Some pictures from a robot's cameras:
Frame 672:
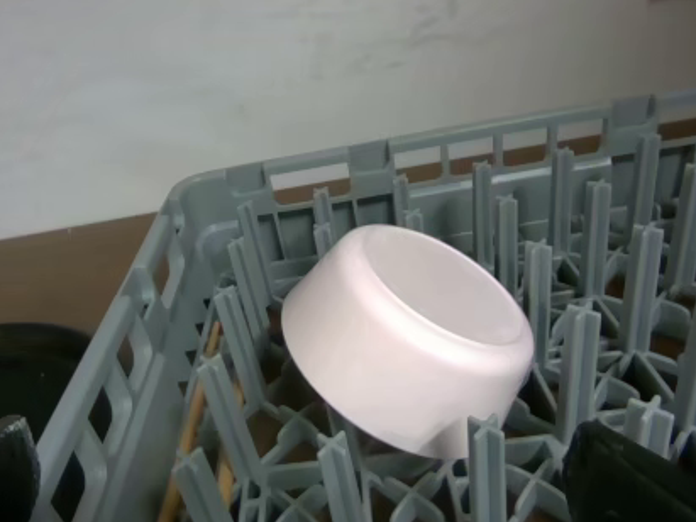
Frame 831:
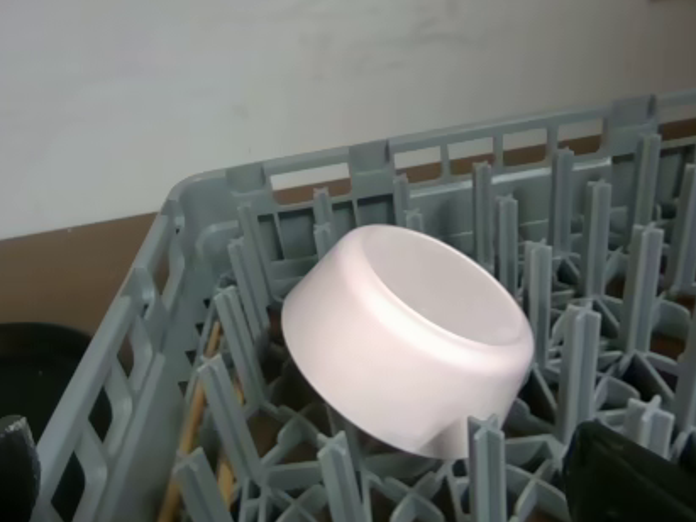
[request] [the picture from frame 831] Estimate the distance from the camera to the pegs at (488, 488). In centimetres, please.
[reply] Approx. 19.9 centimetres.
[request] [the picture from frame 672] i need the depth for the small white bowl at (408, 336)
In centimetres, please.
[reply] Approx. 21.8 centimetres.
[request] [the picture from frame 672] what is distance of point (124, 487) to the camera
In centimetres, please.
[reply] Approx. 22.5 centimetres.
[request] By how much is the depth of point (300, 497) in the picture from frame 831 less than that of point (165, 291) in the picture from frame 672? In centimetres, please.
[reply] 7.0 centimetres.
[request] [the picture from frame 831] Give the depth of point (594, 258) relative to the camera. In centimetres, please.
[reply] Approx. 35.9 centimetres.
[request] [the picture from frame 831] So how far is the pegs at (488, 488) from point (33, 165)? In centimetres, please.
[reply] Approx. 59.3 centimetres.
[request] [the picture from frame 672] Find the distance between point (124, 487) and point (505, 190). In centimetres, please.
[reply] Approx. 32.6 centimetres.
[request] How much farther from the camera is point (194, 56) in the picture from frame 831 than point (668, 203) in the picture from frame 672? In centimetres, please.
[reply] 10.4 centimetres.
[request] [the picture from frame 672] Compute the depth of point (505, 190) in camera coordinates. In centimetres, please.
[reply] Approx. 42.4 centimetres.
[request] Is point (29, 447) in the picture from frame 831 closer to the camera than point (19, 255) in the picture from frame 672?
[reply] Yep.
